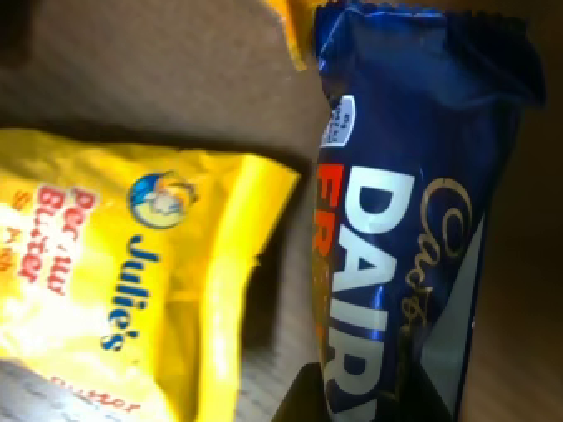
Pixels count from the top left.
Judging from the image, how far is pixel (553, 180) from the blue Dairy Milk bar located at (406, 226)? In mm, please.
I'd say 81 mm.
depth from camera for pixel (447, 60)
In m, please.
Around 0.076 m.
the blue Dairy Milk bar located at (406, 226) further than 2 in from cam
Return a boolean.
true
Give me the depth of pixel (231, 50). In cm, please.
Close to 13.5 cm.
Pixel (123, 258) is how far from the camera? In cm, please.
I'd estimate 11.6 cm.
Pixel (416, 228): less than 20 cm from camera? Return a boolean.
true
